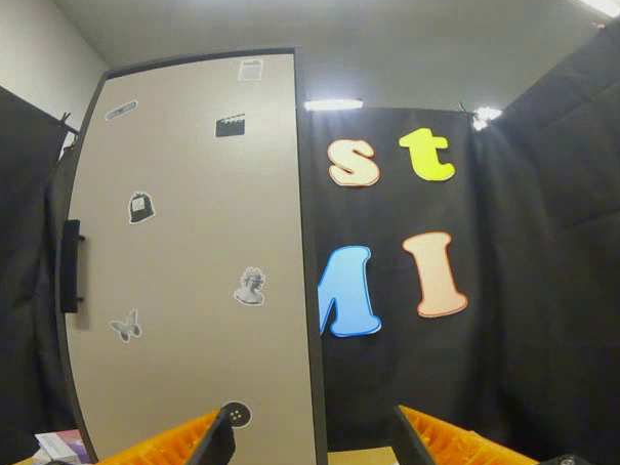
Checking: how far is pixel <229, 64> from my camera right now? Answer: Somewhere near 480 mm.
Give the 3D distance separating pixel <585, 346> and pixel <229, 64>. Answer: They're about 964 mm apart.
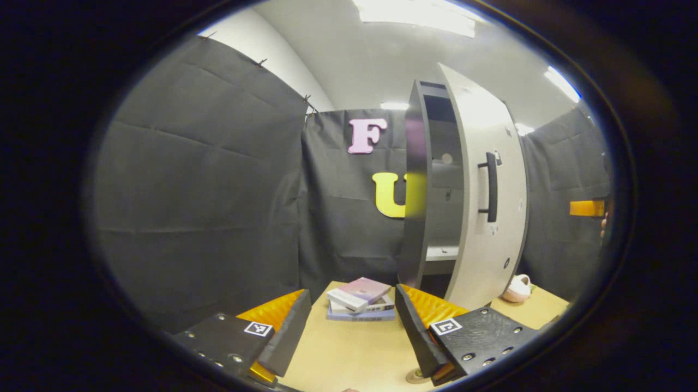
Checking: how far is pixel <221, 97> from my camera right now? Answer: Somewhere near 530 mm.
Give the 3D distance separating pixel <310, 206> and pixel <295, 103>. Answer: They're about 935 mm apart.
